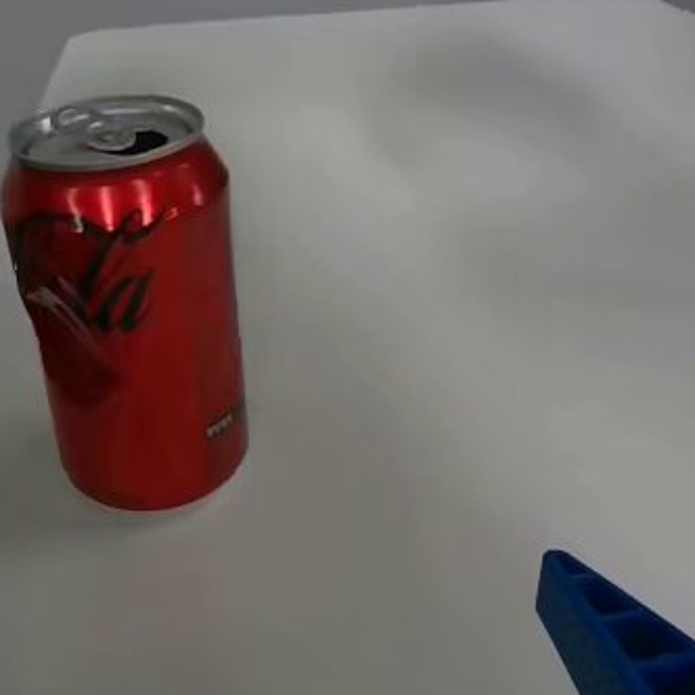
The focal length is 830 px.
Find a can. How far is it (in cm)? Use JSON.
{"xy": [118, 241], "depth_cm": 20.9}
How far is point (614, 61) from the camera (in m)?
0.68
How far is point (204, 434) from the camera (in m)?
0.26
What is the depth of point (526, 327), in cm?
35.7
